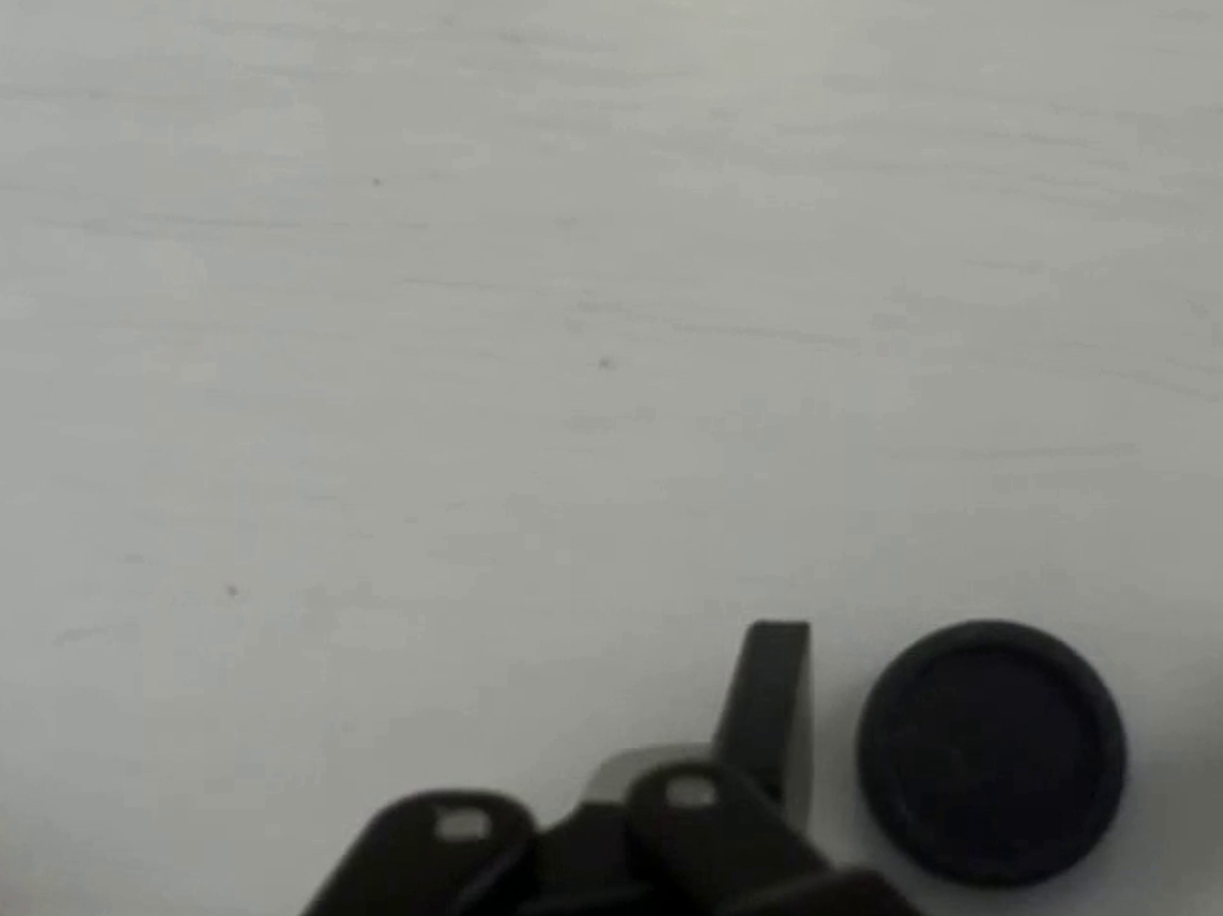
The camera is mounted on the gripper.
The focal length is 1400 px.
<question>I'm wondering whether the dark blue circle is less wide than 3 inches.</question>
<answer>yes</answer>
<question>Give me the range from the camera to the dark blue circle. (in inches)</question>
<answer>around 6.4 inches</answer>
